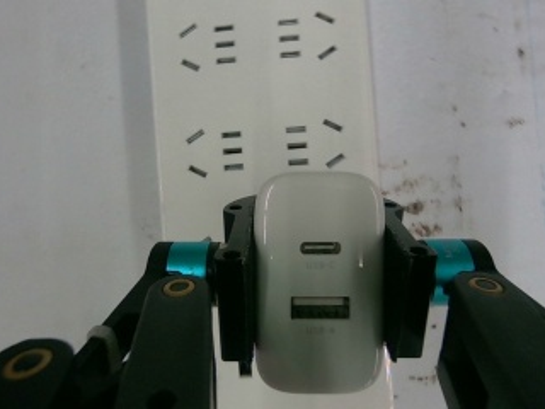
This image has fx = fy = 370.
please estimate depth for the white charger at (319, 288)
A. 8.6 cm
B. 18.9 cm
A

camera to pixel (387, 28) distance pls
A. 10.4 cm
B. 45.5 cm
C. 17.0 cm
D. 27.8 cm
C

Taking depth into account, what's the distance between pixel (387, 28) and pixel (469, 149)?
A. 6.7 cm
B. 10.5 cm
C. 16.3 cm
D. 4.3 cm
A

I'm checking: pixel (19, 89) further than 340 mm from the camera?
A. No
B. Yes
A

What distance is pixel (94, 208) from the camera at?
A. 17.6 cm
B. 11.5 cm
A

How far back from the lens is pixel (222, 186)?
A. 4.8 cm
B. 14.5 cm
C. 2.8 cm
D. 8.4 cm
B

